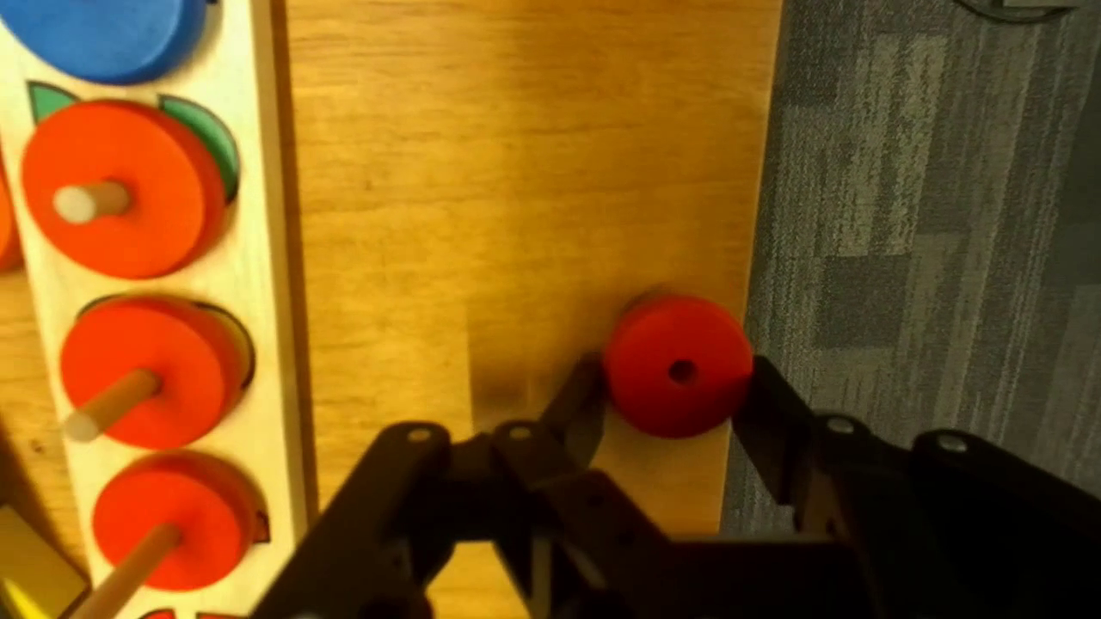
How wide is the orange disc at (679,356), so I know how far to open the claw? (Unit: cm) Round it.
=> I'd estimate 3 centimetres.
Can you measure the orange disc at (679,356) to the pale wooden rack at (262,284)? (Unit: cm) Round it.
=> Roughly 10 centimetres in a straight line.
Distance between the blue disc at (107,35) and the rod at (112,404) please
(Unit: cm) Round it.
=> Estimated: 7 centimetres.
distance from camera to the orange disc at (679,356)? (Unit: cm) Round it.
=> It's 15 centimetres away.
